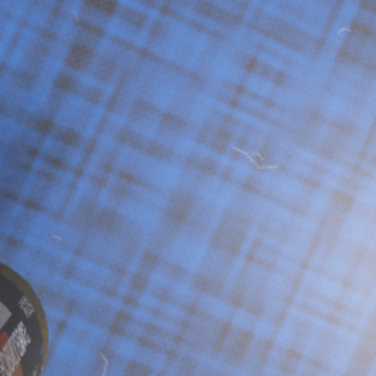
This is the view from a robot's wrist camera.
depth reading for the surface at (67, 341) (centimetres) = 26
the surface at (174, 20) distance from lens (centimetres) = 25
depth of the surface at (212, 343) (centimetres) = 26
the surface at (110, 41) / the surface at (155, 0) distance (centimetres) = 2
the surface at (132, 23) distance to camera (centimetres) = 25
